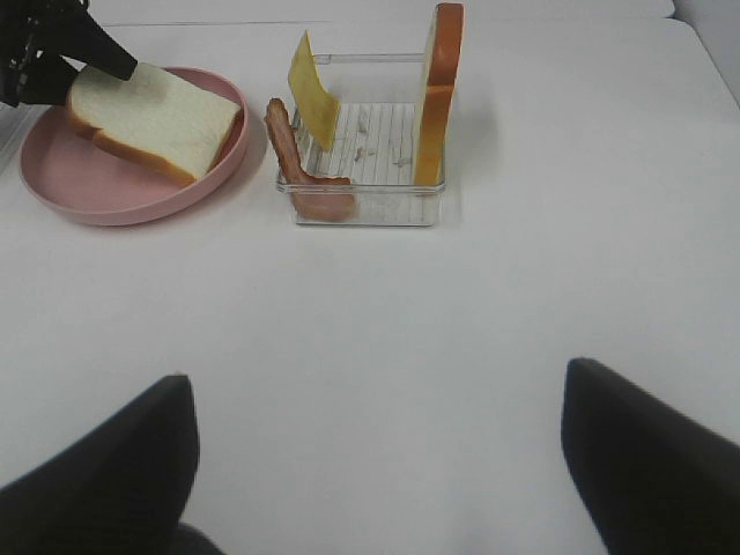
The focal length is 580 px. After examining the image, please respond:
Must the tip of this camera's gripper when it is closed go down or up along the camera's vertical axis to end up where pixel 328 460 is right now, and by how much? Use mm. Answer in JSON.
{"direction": "down", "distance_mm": 94}

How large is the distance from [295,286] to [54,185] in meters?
0.251

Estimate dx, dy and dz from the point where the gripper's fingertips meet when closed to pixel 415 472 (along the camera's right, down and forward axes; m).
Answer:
(0.027, 0.097, 0.226)

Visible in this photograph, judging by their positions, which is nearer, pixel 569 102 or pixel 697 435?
pixel 697 435

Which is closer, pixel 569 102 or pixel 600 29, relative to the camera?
pixel 569 102

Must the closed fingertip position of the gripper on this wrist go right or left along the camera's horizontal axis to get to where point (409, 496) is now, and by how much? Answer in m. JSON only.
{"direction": "right", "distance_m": 0.023}

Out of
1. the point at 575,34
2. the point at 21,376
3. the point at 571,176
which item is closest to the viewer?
the point at 21,376

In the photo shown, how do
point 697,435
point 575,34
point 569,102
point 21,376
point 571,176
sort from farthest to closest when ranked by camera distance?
point 575,34
point 569,102
point 571,176
point 21,376
point 697,435

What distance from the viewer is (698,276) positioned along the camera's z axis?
0.427 metres

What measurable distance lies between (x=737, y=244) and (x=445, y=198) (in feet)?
0.737

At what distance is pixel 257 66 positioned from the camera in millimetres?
650

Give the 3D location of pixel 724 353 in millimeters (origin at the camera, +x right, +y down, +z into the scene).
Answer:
(234, 64, 385)

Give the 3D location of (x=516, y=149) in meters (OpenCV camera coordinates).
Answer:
(0.134, -0.098, 0.533)

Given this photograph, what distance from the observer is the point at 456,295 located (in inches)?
16.92

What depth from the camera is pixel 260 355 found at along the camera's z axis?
0.407 m

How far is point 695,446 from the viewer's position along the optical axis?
83mm

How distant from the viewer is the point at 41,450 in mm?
371

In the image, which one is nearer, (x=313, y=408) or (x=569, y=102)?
(x=313, y=408)

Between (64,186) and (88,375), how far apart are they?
0.665 feet

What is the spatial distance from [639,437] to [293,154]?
40.1 centimetres

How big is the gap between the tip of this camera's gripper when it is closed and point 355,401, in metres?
0.266

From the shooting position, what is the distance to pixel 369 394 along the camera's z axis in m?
0.381

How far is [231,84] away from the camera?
56.6cm

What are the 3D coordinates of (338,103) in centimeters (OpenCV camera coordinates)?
(-3.2, -15.5, 58.6)

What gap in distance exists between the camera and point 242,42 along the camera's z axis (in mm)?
687

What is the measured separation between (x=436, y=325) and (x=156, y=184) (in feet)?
0.937

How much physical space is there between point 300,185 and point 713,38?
0.475m
